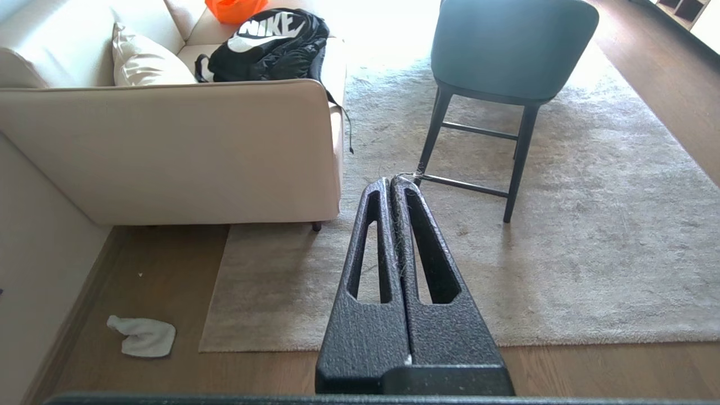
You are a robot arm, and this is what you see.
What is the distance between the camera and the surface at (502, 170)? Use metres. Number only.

1.560

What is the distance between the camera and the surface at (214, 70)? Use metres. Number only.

1.235

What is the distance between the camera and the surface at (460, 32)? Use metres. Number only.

0.940

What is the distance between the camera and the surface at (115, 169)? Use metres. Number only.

1.028

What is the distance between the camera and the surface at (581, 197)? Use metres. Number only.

1.456

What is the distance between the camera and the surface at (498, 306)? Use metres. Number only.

1.179

